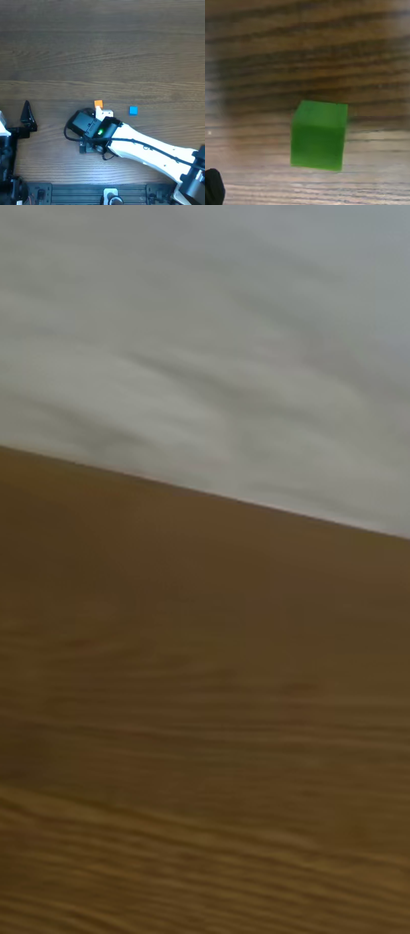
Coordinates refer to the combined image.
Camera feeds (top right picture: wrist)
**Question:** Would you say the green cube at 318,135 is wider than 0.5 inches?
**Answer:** yep

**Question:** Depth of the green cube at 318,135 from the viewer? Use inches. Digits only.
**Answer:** 4.3

